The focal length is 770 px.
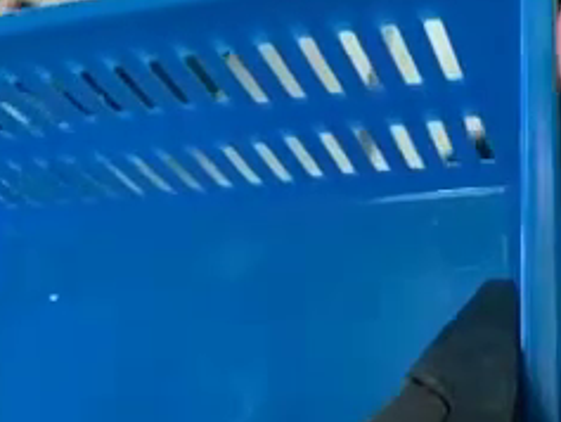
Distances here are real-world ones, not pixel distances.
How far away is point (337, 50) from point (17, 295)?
0.386 ft

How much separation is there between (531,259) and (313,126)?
0.086 m

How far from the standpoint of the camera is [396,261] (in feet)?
0.560

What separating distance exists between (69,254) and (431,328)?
101 mm

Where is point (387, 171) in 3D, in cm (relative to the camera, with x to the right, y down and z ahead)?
(2.4, -0.9, 17.2)

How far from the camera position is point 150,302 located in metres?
0.198

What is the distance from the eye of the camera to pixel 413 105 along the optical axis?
0.151 meters

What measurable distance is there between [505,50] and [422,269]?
5.5 cm

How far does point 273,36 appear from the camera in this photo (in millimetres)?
144

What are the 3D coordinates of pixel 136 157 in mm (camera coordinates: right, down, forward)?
(-32, -13, 191)

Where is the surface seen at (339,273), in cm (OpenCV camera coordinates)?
(1.4, 1.4, 17.7)

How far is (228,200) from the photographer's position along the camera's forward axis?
0.650 feet

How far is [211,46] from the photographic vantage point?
151 mm

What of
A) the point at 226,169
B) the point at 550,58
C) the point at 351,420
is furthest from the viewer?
the point at 226,169

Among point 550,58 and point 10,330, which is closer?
point 550,58

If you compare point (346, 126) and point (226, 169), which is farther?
point (226, 169)

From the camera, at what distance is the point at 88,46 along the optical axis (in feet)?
0.521

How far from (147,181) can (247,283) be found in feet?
0.119

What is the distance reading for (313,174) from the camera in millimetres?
179

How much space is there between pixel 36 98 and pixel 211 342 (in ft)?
0.214

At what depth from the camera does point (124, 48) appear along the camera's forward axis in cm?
15.7

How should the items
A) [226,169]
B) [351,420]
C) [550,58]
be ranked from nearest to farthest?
[550,58] < [351,420] < [226,169]

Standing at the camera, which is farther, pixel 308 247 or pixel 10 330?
pixel 10 330
